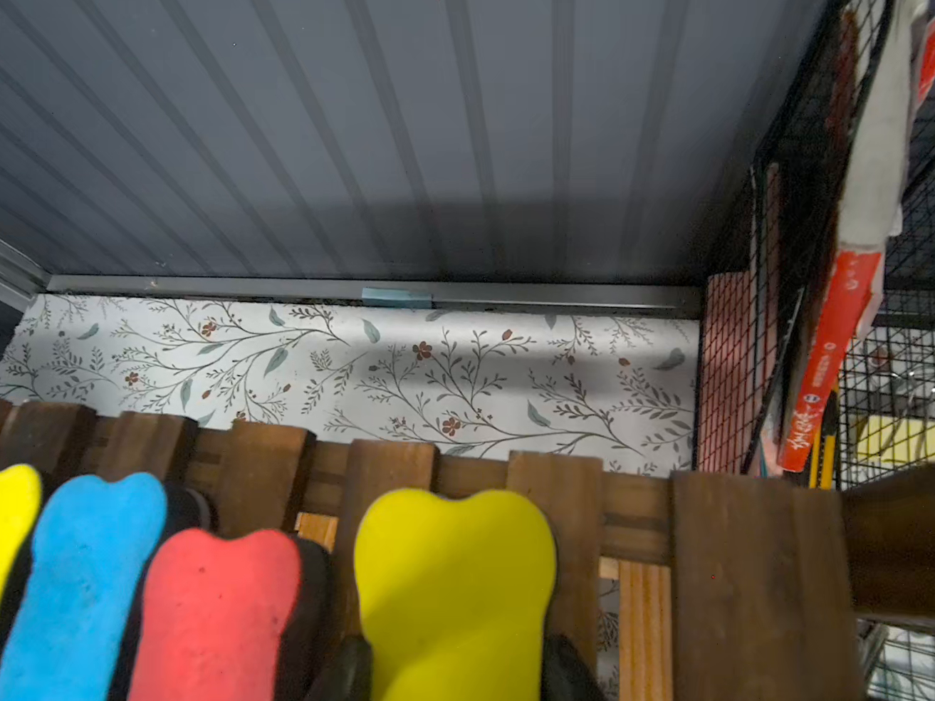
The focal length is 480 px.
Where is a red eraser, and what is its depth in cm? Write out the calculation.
Location: (213, 635)
Opposite edges: (133, 666), (290, 696)
Size in the image = sqrt((290 - 133)**2 + (696 - 666)**2) = 160 px
Actual size ~ 3.4 cm
Depth = focal length * actual size / size in the image = 480 * 3.4 / 160 = 10.2 cm
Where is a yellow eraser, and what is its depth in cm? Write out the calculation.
Location: (453, 618)
Opposite edges: (373, 656), (542, 656)
Size in the image = 542 - 373 = 169 px
Actual size ~ 3.0 cm
Depth = focal length * actual size / size in the image = 480 * 3.0 / 169 = 8.5 cm
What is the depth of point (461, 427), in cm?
41.8
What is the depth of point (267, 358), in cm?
48.5
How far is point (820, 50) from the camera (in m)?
0.236
